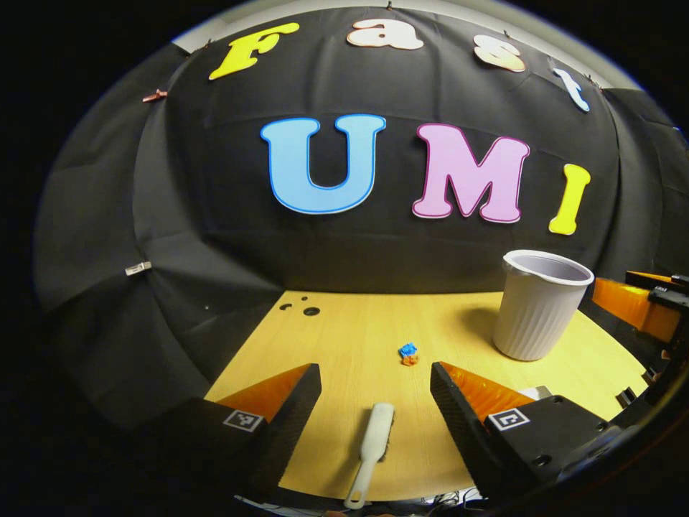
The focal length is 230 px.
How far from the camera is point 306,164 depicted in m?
0.545

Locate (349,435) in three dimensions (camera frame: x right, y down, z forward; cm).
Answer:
(-0.6, 33.8, 27.8)

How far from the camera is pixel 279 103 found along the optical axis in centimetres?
47.3

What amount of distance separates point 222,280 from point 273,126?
0.534m

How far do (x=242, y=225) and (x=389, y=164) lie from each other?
1.495 ft

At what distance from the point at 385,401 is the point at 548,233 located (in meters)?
0.773

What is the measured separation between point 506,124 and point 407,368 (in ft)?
2.579

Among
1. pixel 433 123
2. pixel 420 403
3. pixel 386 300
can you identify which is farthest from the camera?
pixel 386 300

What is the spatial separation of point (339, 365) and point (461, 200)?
57.2 centimetres

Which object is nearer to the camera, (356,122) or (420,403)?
(420,403)

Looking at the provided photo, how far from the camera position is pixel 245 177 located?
56.8cm

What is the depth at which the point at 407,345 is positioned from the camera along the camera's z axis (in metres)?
0.495

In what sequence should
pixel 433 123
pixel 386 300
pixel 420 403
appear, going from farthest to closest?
pixel 386 300
pixel 433 123
pixel 420 403

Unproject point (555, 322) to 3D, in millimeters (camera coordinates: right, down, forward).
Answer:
(419, 147, 299)

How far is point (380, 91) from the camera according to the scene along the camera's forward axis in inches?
17.49

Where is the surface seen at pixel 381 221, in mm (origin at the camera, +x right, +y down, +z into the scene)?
(99, -115, 612)

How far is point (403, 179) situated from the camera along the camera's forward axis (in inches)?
21.83

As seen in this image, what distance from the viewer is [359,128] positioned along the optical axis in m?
0.497

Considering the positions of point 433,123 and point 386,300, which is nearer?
point 433,123

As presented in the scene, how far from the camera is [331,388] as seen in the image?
39.5 centimetres

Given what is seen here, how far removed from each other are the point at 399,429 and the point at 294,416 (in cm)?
33.0

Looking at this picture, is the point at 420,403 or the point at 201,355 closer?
the point at 420,403

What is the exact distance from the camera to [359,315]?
0.661 m
